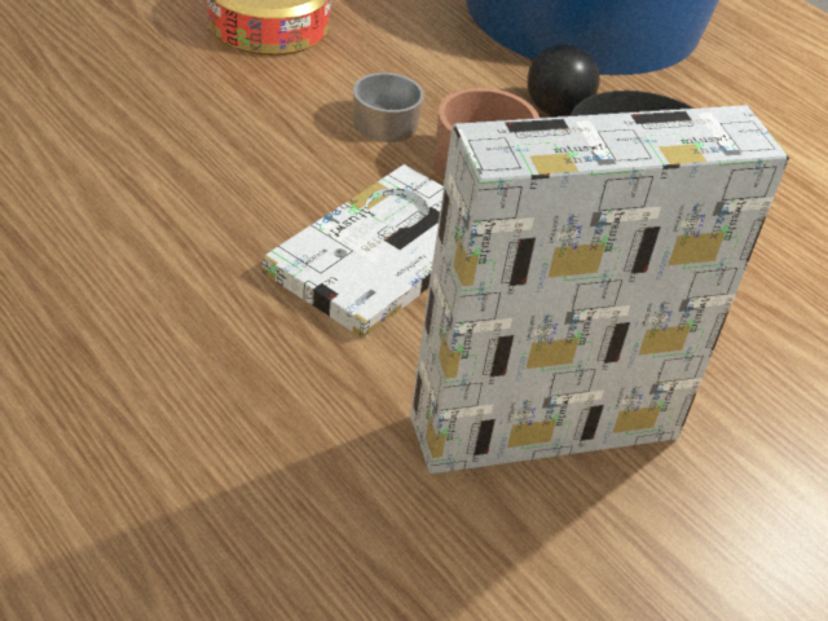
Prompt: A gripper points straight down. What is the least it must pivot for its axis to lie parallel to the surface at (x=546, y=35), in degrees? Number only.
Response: 8

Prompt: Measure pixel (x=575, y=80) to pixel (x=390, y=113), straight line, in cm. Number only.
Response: 12.2

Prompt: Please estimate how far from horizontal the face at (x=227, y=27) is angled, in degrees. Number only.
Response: 90

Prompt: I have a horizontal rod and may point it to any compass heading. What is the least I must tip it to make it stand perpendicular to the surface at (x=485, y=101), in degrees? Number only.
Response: 2

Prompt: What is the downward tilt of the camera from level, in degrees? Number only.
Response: 43

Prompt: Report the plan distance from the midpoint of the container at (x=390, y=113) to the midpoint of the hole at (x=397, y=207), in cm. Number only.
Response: 10.1

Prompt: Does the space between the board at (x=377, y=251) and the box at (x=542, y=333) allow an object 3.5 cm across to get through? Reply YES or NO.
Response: YES

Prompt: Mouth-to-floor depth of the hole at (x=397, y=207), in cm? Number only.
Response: 0.5

